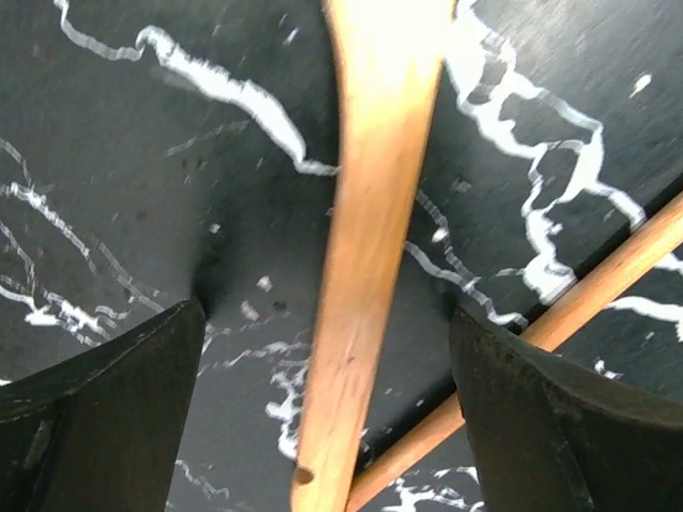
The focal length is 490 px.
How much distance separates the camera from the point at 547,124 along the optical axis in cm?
12.4

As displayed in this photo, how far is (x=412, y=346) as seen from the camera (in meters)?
0.158

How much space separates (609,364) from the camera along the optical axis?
16.1 centimetres

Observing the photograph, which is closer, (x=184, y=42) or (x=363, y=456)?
(x=184, y=42)

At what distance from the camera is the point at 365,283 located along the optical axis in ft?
0.439

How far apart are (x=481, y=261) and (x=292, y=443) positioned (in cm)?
9.8

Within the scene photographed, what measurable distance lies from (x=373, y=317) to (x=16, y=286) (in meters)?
0.111

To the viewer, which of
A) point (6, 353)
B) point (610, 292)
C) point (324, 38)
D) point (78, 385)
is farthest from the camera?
point (6, 353)

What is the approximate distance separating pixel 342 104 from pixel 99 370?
0.081m

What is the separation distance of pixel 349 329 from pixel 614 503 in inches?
3.29

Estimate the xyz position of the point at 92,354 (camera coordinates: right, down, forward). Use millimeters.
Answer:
(-53, 21, 101)

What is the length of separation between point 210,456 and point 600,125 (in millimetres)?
171

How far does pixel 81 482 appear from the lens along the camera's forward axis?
8.0 centimetres

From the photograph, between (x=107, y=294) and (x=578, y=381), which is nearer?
(x=578, y=381)

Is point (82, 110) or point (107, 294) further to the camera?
point (107, 294)

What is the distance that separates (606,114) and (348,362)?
9.7 cm

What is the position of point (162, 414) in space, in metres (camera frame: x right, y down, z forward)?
(-0.044, 0.039, 0.119)

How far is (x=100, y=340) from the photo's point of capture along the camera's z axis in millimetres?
157

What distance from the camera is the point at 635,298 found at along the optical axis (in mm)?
149

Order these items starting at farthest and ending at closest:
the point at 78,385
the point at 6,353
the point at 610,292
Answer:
the point at 6,353, the point at 610,292, the point at 78,385

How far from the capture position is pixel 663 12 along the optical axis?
11.1cm

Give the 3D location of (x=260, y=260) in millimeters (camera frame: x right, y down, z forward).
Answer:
(-24, 1, 143)

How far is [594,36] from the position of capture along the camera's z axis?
0.373 feet
